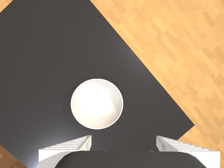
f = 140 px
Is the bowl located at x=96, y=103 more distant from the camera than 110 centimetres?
No.
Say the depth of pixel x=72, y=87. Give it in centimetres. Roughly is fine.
Approx. 47 centimetres.
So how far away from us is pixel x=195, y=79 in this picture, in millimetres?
Approx. 1422 millimetres.
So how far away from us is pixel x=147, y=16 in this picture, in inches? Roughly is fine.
Approx. 51 inches.
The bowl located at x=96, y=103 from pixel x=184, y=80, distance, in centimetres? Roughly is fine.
Approx. 124 centimetres.
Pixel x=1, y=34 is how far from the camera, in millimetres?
Approx. 433 millimetres.
